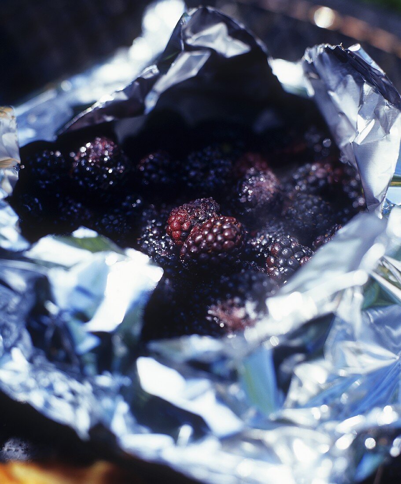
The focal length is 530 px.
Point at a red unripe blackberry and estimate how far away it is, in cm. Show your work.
Position in the image: (213, 243)
Edges: (182, 261), (242, 228)
Size in pixels = √((242 - 182)² + (261 - 228)²) = 68 px
Actual size ≈ 2.4 cm
Distance = focal length · actual size / size in pixels = 530 · 2.4 / 68 = 18.7 cm
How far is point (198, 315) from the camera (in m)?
0.182
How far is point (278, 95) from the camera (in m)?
0.235
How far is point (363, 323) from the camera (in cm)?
16.5
